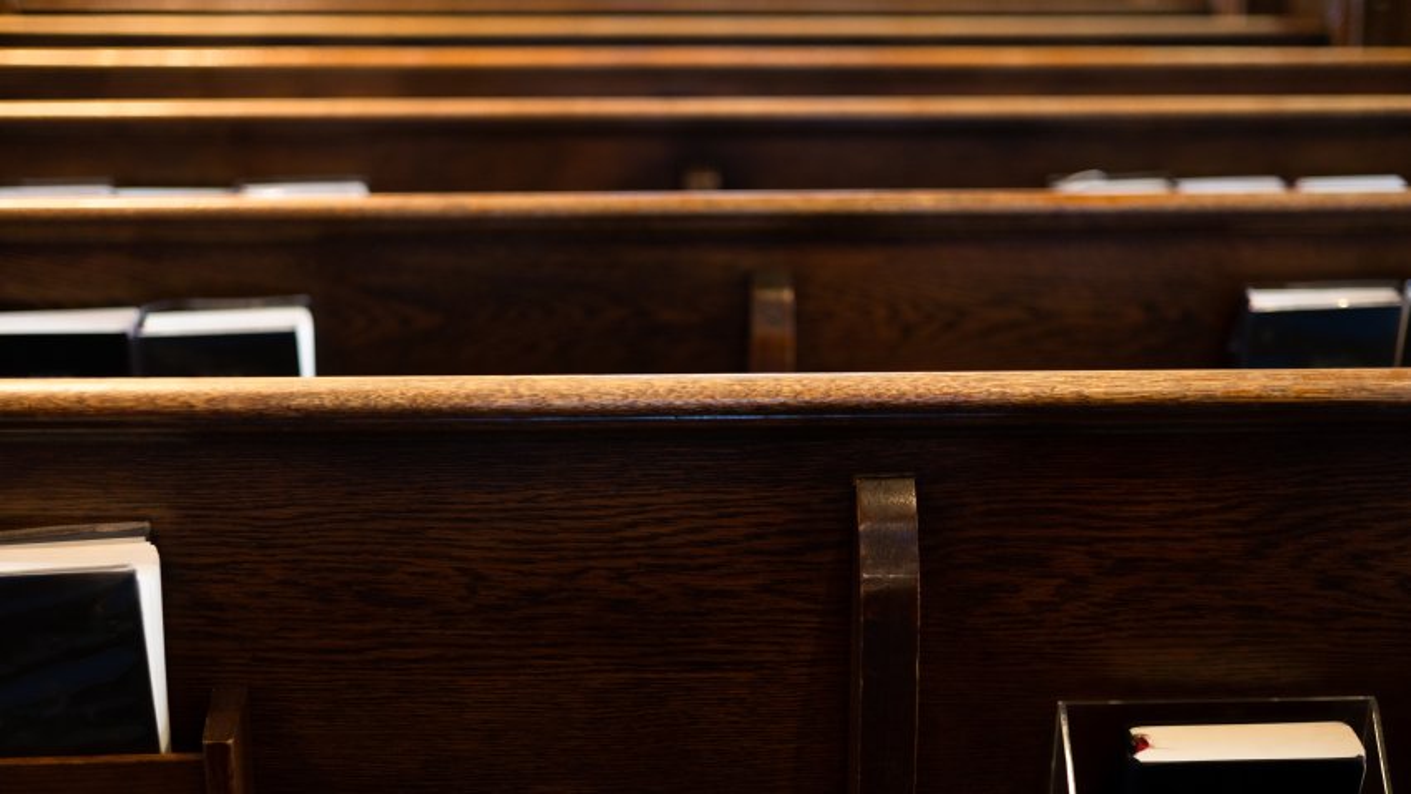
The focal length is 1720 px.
camera-to-hymnal at column 226, row 339 distance ... 4.6 feet.
